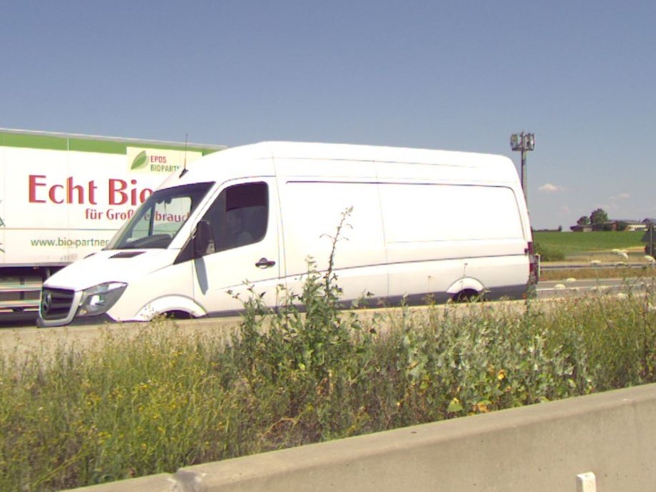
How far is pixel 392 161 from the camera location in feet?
29.9

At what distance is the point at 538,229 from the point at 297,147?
4.28 m

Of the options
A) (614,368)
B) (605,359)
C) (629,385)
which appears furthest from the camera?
(605,359)

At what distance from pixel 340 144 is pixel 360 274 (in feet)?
5.00

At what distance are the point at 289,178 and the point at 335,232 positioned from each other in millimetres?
830

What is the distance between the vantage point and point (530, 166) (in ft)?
35.8

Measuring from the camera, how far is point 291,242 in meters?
7.89

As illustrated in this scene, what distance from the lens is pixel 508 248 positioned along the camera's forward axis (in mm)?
10321

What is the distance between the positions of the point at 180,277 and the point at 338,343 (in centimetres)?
377

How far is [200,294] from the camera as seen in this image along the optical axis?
7.13 m

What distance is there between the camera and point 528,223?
1061cm

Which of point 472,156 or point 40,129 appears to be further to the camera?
point 40,129

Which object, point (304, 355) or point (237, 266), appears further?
point (237, 266)

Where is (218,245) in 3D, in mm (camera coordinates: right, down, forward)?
(-1165, 0, 7369)

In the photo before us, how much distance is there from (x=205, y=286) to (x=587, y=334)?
144 inches

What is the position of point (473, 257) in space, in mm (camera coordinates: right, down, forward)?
(1883, 131, 9818)

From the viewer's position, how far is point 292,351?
154 inches

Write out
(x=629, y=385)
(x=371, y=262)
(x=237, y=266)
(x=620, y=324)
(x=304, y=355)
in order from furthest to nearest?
(x=371, y=262)
(x=237, y=266)
(x=620, y=324)
(x=304, y=355)
(x=629, y=385)

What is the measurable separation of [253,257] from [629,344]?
3825 millimetres

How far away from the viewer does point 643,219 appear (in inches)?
1766

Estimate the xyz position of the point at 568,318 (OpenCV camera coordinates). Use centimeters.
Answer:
(160, 47, 513)

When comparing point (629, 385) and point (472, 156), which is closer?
point (629, 385)

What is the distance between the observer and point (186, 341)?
3.26 metres
